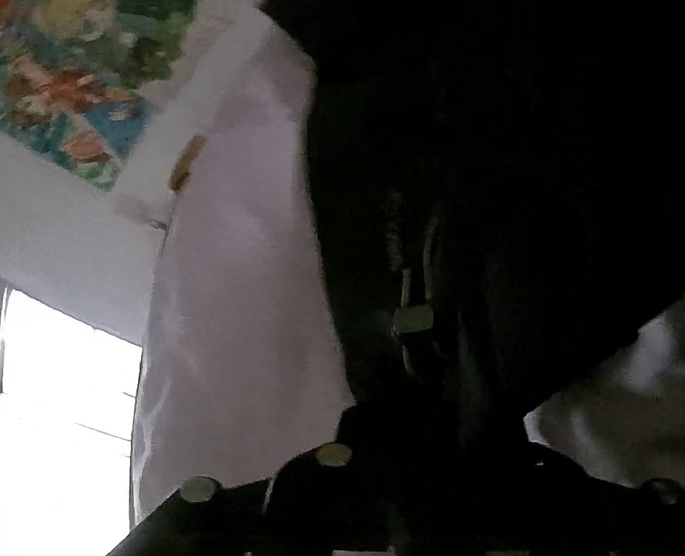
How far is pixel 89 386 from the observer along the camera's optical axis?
1222 millimetres

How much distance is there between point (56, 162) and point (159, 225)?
279 mm

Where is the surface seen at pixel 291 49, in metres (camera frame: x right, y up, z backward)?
(-0.065, 0.246, -0.439)

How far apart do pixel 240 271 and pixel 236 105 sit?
11.64 inches

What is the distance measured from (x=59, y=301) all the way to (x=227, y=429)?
115.1 cm

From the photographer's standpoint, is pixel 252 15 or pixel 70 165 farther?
pixel 70 165

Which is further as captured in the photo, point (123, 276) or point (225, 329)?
point (123, 276)

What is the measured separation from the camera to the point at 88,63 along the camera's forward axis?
635 mm

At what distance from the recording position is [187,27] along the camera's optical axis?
0.62m

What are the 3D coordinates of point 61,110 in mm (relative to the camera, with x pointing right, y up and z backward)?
(-560, 302, -690)

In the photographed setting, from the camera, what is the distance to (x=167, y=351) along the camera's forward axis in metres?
0.27

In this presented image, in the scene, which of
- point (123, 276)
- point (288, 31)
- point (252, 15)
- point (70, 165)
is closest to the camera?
point (288, 31)

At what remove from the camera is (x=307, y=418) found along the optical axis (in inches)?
6.47

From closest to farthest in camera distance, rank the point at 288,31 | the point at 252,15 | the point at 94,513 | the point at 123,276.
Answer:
the point at 288,31 → the point at 252,15 → the point at 123,276 → the point at 94,513

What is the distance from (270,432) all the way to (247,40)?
674mm

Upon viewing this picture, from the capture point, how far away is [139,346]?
123.2 centimetres

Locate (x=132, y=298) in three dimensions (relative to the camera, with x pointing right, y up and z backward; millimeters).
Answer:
(-560, -59, -1081)

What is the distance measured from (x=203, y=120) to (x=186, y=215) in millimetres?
422

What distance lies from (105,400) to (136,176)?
2.695 ft

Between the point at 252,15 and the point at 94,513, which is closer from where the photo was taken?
the point at 252,15

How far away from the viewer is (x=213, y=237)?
0.29m

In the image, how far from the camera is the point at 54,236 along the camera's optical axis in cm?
90.8

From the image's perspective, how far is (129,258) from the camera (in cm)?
98.1
